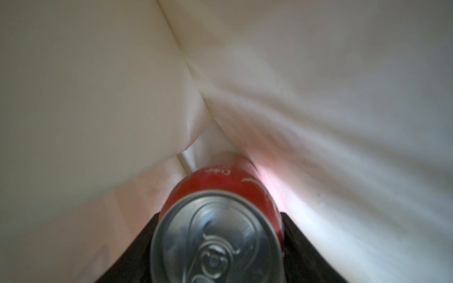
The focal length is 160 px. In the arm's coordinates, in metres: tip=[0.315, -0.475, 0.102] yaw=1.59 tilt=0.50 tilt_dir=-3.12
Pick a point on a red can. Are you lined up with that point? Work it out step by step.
Red can: at (228, 251)
Spot straight below the gripper: (221, 223)
Error right in the image ≈ 0.003 m
Error up in the image ≈ 0.002 m
Image right, in the arm's axes = (cos(yaw), sin(yaw)) = (cos(1.59), sin(1.59)) = (-0.019, 1.000)
Image up, in the arm's axes = (-sin(yaw), cos(yaw)) = (-1.000, -0.019)
Move = error right * image right + error up * image up = 0.003 * (-0.019, 1.000) + 0.002 * (-1.000, -0.019) = (-0.002, 0.003) m
New position = tip + move = (0.315, -0.475) + (-0.002, 0.003) = (0.313, -0.472) m
Length of the move = sqrt((-0.002)^2 + 0.003^2) = 0.004 m
Lined up (within 0.02 m)? 0.004 < 0.02, so yes
